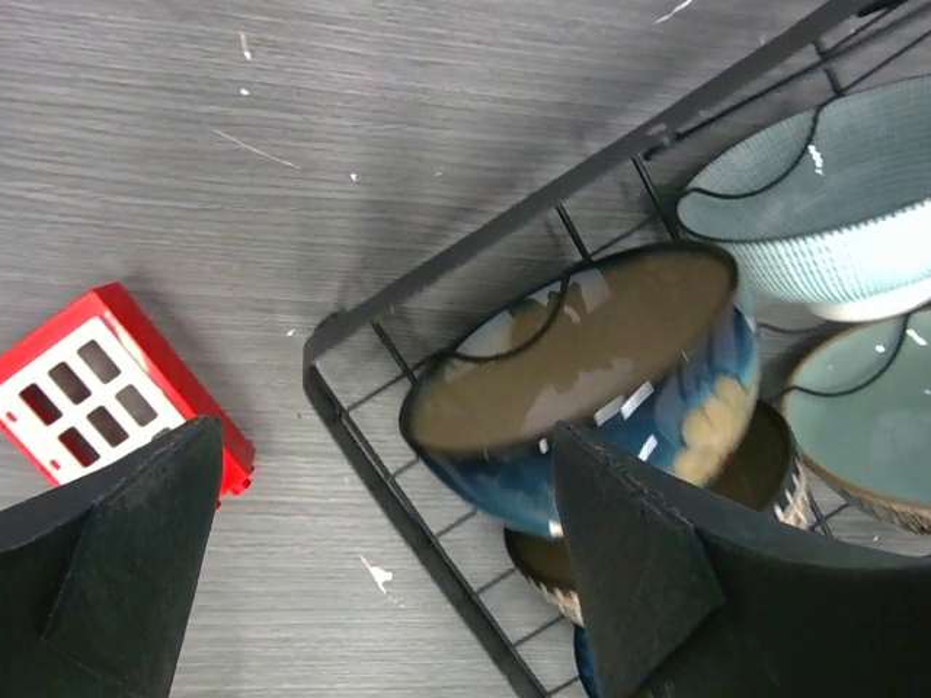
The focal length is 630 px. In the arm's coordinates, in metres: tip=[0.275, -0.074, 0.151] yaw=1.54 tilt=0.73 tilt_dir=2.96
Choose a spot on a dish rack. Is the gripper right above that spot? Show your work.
Dish rack: at (838, 42)
Where the gripper would land: (349, 347)
Error right in the picture: about 0.219 m
Error up in the picture: about 0.136 m
Picture right, in the arm's axes = (cos(yaw), sin(yaw)) = (cos(1.54), sin(1.54)) = (0.031, 1.000)
Picture up, in the arm's axes = (-sin(yaw), cos(yaw)) = (-1.000, 0.031)
Move = error right * picture right + error up * picture up = 0.219 * (0.031, 1.000) + 0.136 * (-1.000, 0.031) = (-0.129, 0.223) m
Target = tip + move = (0.275, -0.074) + (-0.129, 0.223) = (0.146, 0.149) m
Length of the move = sqrt((-0.129)^2 + 0.223^2) = 0.258 m
Lined up (within 0.02 m)? 0.258 >= 0.02, so no
